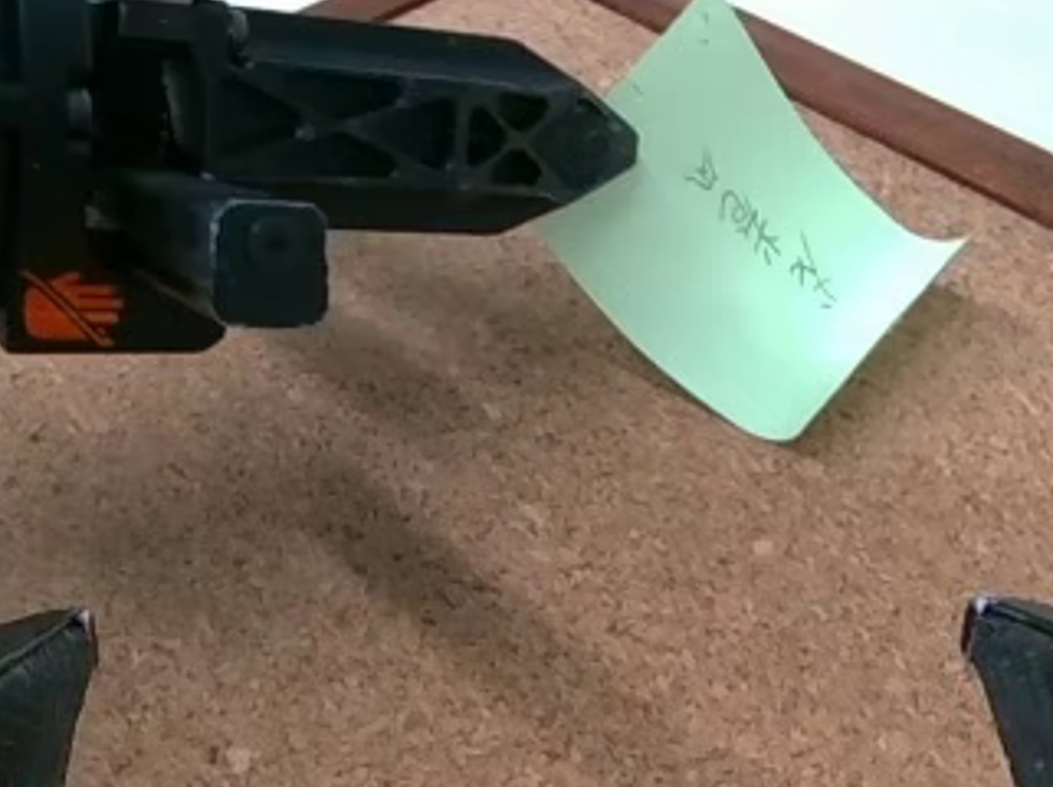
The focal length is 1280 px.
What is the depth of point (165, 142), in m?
0.163
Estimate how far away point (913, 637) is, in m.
0.185
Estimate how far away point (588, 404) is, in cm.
22.3
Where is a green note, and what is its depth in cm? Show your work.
Pixel: (762, 227)
Endpoints: (614, 105), (867, 358)
Size in pixels = sqrt((867 - 614)^2 + (358 - 105)^2) = 358 px
Actual size: about 6.0 cm
Depth = focal length * actual size / size in pixels = 1280 * 6.0 / 358 = 21.5 cm
